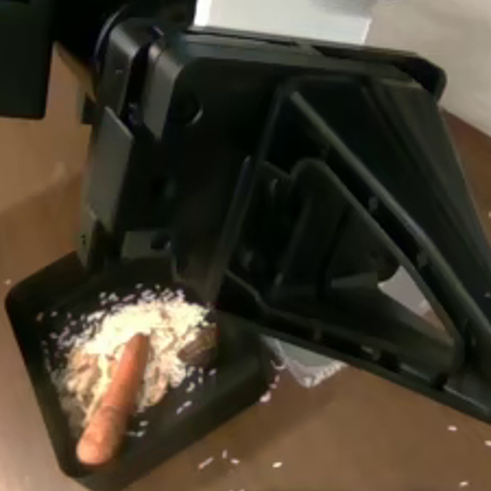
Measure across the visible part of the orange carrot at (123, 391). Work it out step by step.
Physical span ≈ 12.6 cm
Edge pixels: (87, 468), (147, 340)
Span in pixels = √((147 − 87)² + (468 − 340)²) = 141 px
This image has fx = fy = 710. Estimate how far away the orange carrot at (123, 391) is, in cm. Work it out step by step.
Distance = focal length × physical span / span in pixels = 710 × 12.6 / 141 = 63.4 cm
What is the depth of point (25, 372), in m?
0.692
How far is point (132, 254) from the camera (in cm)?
17.3
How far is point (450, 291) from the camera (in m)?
0.141
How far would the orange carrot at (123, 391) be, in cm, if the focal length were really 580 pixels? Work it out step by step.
Distance = focal length × physical span / span in pixels = 580 × 12.6 / 141 = 51.8 cm
